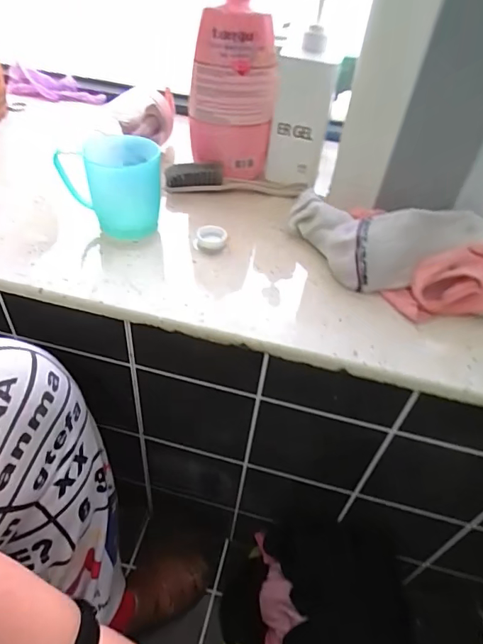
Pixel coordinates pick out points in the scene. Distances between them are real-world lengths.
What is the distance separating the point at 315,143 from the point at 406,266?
23.9 cm

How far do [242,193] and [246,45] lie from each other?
172 mm

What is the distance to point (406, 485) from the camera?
0.531 metres

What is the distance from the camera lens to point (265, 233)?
0.599 metres

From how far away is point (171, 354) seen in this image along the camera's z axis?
483mm

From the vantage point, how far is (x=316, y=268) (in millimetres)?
549

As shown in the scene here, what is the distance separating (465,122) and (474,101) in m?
0.021

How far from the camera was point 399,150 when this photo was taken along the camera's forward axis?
535mm

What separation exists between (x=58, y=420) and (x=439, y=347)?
378 mm

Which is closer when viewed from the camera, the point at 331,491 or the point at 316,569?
the point at 331,491

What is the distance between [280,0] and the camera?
0.629 metres

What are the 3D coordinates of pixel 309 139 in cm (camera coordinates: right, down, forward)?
(9.0, -24.2, 61.7)

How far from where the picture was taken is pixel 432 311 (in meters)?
0.483

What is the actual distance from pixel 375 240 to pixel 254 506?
1.385 ft

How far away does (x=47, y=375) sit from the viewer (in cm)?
41.4

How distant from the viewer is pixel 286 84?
0.582 m

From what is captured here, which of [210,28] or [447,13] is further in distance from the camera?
[210,28]

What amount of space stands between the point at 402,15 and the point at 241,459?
51.7 centimetres

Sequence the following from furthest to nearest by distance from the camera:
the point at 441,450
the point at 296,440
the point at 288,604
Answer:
the point at 288,604 → the point at 296,440 → the point at 441,450

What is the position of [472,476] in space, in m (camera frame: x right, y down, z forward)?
(0.257, 0.173, 0.494)

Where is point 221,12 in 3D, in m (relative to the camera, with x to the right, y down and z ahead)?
(-0.023, -0.354, 0.539)

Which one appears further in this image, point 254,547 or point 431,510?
point 254,547

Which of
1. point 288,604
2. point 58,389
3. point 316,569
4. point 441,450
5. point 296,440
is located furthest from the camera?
point 316,569
